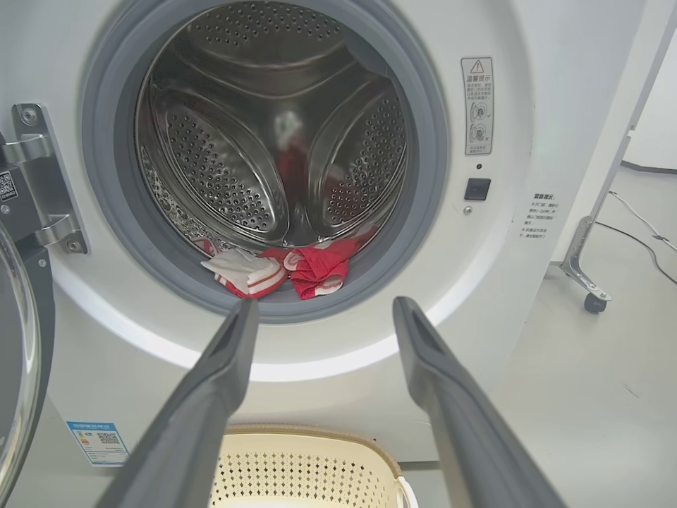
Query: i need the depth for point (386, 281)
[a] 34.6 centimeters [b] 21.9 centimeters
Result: a
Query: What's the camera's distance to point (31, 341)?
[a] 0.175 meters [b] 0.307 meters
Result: a
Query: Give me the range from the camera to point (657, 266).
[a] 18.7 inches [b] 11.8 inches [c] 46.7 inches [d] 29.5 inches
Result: c
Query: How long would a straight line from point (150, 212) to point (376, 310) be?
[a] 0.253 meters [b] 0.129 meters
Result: a
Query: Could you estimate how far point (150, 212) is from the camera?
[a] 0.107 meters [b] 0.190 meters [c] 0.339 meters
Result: c
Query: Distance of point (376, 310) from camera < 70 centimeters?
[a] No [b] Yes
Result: b
